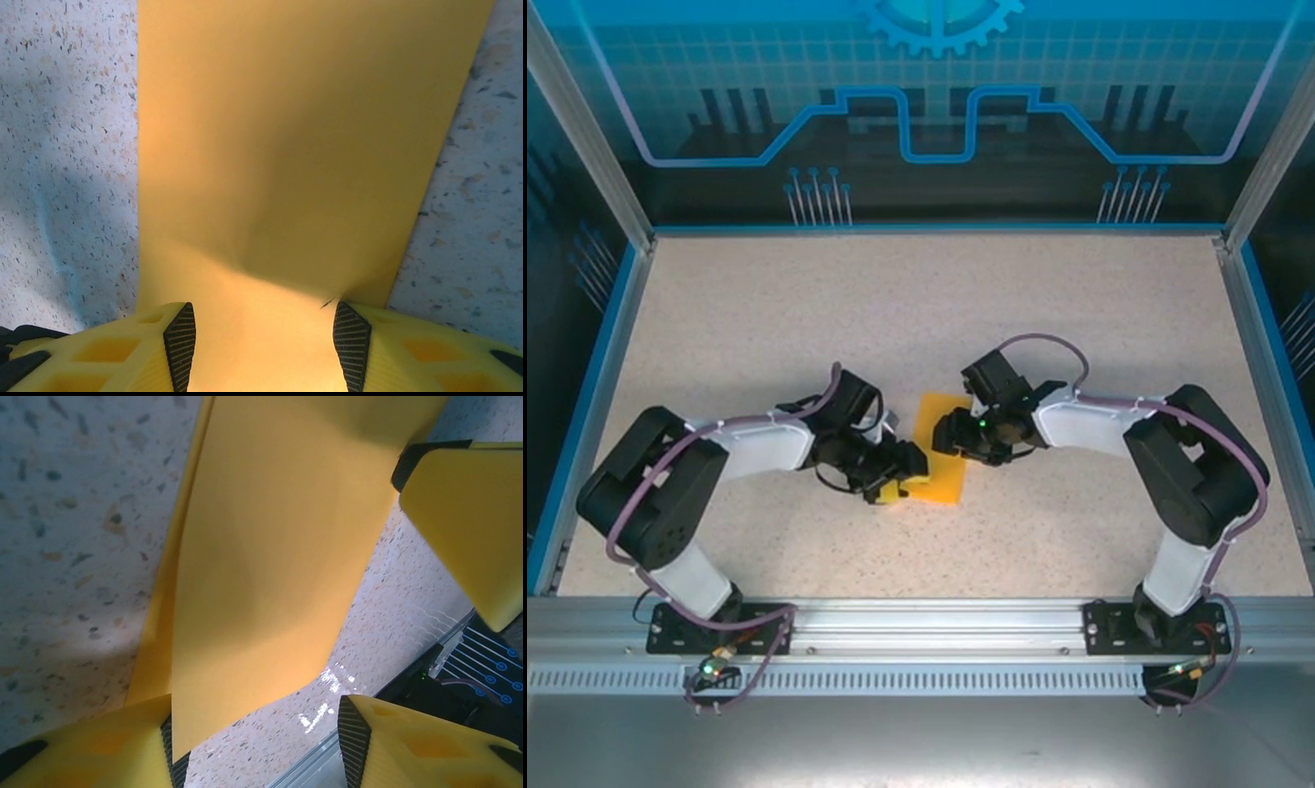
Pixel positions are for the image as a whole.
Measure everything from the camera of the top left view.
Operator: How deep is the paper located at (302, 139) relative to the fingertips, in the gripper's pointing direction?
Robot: 1.4 centimetres
